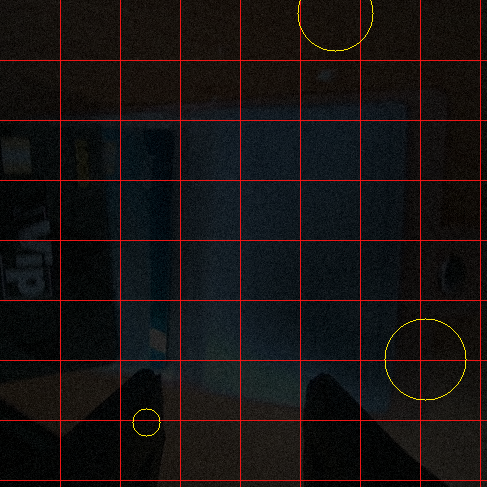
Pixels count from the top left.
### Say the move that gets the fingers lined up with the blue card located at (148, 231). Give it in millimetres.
Left: 32 mm, up: 12 mm.

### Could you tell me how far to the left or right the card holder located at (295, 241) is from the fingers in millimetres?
Right: 19 mm.

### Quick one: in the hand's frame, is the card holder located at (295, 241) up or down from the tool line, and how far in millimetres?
Up: 13 mm.

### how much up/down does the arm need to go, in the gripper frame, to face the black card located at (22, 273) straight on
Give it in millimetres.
Up: 3 mm.

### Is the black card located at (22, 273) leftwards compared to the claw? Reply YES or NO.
YES.

